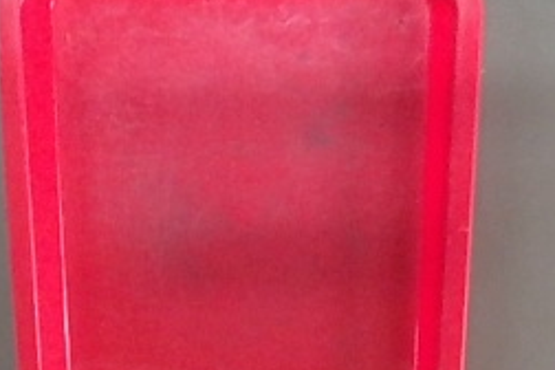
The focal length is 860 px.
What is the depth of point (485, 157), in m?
0.51
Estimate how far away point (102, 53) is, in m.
0.49
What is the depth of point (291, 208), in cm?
51.2
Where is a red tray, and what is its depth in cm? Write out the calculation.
Pixel: (238, 126)
Edge pixels: (9, 223), (470, 223)
Size in pixels = 470 - 9 = 461 px
Physical size ≈ 26.3 cm
Distance = focal length * physical size / size in pixels = 860 * 26.3 / 461 = 49.1 cm
